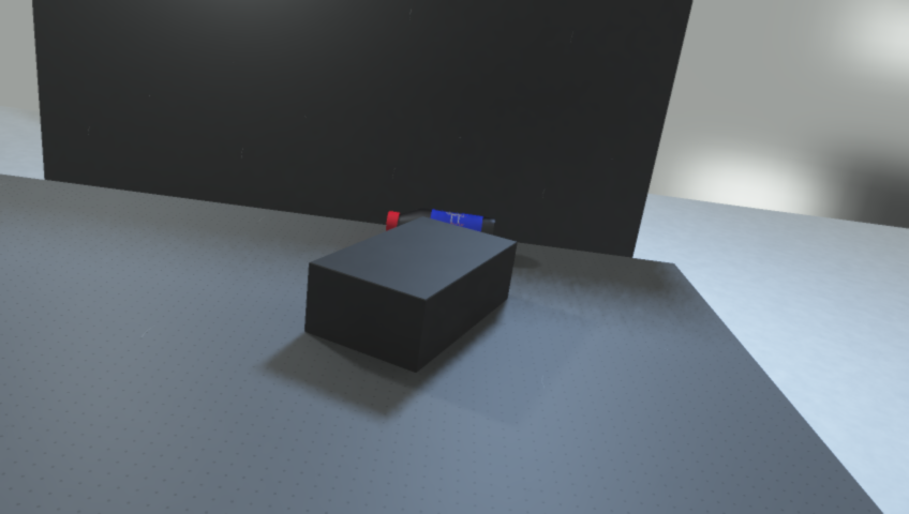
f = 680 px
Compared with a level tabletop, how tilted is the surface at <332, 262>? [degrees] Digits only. 1
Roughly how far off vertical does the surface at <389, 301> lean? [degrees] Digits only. 0
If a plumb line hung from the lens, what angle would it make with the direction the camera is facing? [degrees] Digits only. 71
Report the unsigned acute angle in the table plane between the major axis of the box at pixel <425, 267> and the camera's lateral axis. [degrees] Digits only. 64
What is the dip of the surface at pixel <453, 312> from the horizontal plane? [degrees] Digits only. 90
